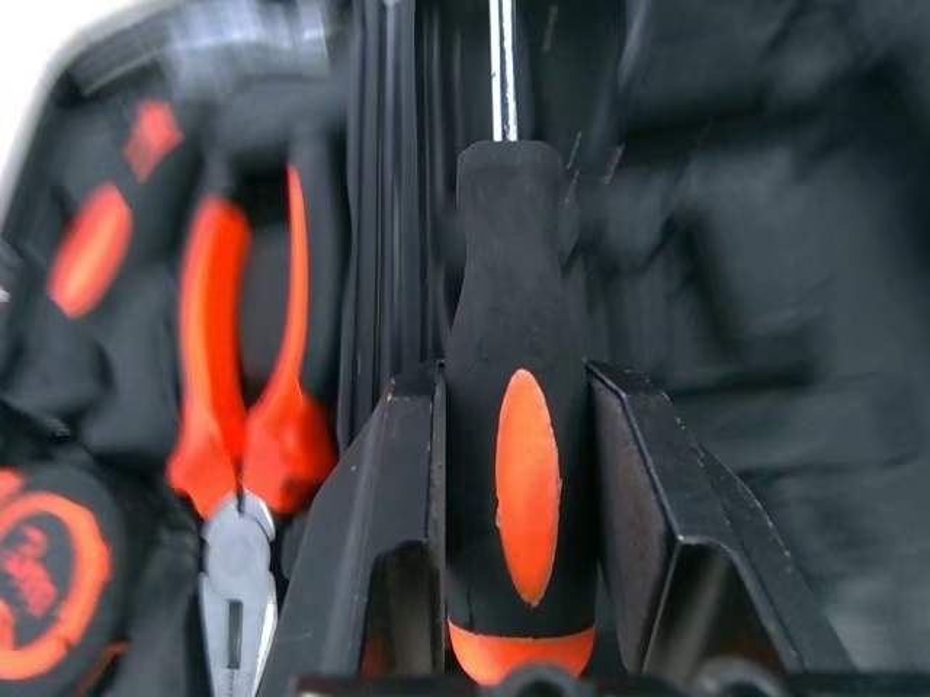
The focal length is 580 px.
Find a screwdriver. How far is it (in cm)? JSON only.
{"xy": [520, 479], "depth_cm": 7.6}
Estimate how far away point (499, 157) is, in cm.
9.4
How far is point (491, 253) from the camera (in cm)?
8.8
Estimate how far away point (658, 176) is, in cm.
13.0
